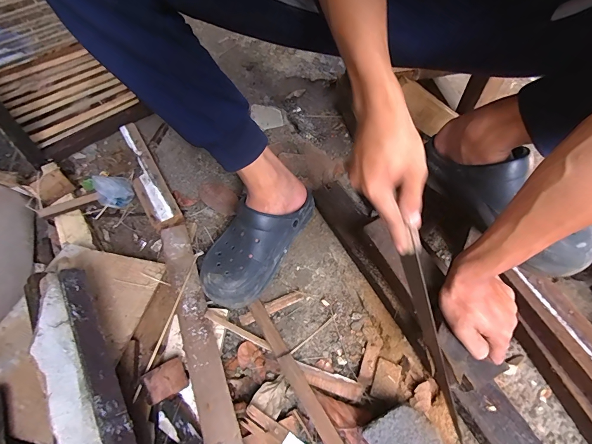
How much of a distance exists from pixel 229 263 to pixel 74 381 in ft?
0.79

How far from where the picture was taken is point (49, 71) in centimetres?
78.6

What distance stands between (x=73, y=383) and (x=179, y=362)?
137mm

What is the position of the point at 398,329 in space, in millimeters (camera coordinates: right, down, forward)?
(167, 176, 542)

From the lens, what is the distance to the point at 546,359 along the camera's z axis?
48.3 centimetres

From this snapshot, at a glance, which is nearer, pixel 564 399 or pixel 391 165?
pixel 391 165

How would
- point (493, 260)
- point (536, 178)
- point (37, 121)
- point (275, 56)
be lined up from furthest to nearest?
1. point (275, 56)
2. point (37, 121)
3. point (493, 260)
4. point (536, 178)

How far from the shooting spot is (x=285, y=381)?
0.50 meters

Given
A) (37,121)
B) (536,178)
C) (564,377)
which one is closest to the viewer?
(536,178)

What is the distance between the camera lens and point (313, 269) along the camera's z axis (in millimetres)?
607

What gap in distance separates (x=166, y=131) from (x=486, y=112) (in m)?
0.66

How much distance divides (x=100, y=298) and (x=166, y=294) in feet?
0.30

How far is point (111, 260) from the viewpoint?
1.809 ft

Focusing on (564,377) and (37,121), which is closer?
(564,377)

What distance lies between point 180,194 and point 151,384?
36.9 cm

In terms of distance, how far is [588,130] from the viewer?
0.27 metres

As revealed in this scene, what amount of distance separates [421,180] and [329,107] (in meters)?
0.56

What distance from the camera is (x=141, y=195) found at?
644mm

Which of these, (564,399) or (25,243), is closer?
(564,399)

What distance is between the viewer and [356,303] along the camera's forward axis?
0.59m

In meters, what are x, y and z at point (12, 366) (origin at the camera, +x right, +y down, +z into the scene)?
(-0.364, 0.185, 0.425)

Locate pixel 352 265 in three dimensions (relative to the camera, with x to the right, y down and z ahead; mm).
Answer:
(102, 80, 601)

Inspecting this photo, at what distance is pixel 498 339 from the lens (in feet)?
1.27
